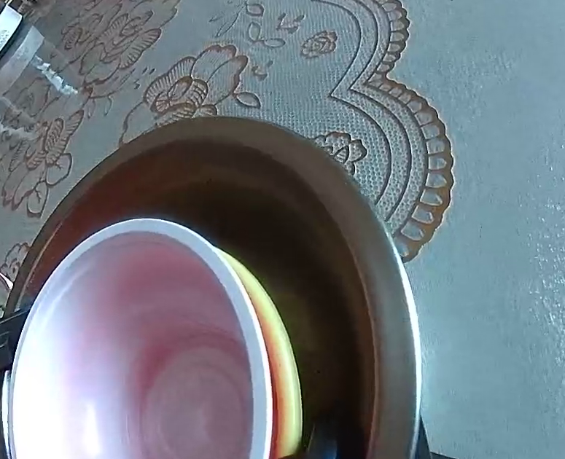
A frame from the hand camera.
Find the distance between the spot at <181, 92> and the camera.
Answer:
Somewhere near 0.255 m.
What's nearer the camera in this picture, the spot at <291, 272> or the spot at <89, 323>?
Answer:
It looks like the spot at <291, 272> is nearer.
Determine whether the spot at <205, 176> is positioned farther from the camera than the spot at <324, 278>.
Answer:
Yes
